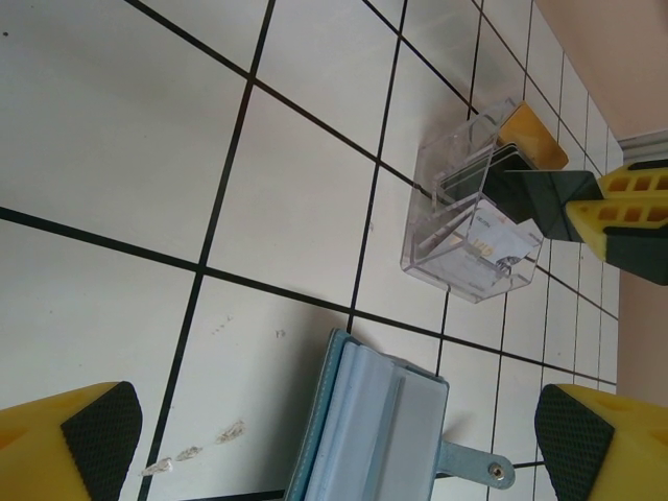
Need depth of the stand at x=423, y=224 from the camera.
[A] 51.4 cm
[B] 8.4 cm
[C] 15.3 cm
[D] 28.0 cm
D
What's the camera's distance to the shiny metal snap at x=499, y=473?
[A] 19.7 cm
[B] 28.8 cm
B
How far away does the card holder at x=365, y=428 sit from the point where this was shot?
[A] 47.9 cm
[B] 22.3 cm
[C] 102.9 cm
B
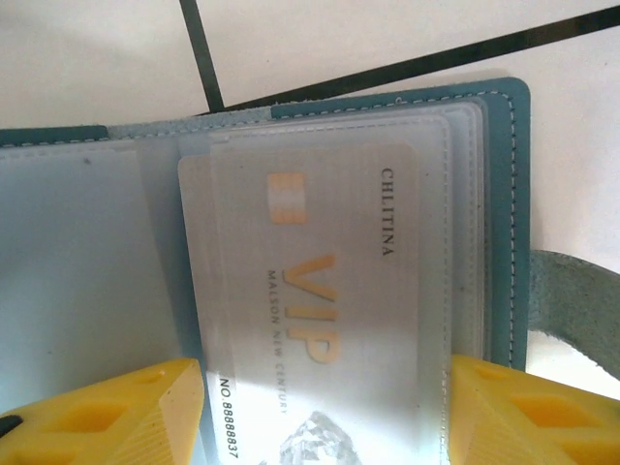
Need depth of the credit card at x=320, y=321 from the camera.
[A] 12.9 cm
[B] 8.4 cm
B
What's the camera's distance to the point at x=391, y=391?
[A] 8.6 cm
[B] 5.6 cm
A
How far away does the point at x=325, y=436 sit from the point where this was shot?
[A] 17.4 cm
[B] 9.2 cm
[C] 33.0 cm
B
